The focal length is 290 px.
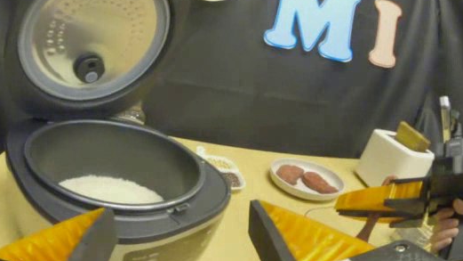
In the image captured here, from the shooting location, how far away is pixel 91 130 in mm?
361

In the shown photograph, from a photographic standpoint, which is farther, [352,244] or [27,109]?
[27,109]

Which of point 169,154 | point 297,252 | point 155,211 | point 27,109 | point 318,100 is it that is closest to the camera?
point 297,252

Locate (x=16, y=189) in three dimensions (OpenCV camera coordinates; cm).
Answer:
(-19.5, 7.8, 20.9)

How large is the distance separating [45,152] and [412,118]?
1410mm

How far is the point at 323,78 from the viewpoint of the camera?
98.1cm

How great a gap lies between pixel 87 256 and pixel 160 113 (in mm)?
778

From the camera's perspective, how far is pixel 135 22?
0.34m

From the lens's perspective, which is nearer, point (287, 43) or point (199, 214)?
point (199, 214)

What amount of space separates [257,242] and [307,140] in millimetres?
961

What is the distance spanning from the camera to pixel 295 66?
3.060 feet

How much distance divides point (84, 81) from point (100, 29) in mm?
83

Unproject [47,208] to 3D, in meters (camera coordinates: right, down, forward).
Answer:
(-0.144, 0.083, 0.191)

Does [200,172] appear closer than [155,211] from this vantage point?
No

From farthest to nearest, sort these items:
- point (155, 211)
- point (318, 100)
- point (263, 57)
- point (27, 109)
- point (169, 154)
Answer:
1. point (318, 100)
2. point (263, 57)
3. point (169, 154)
4. point (27, 109)
5. point (155, 211)

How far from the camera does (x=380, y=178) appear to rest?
728mm

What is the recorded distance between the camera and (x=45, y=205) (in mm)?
192

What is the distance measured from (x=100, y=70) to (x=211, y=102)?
1.822 ft

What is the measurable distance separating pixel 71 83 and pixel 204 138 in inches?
24.85

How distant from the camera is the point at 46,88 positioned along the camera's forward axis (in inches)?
11.74

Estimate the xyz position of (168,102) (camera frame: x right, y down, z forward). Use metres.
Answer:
(-0.193, -0.097, 0.848)

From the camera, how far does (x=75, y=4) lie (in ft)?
0.83

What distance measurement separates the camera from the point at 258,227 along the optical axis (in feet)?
0.48
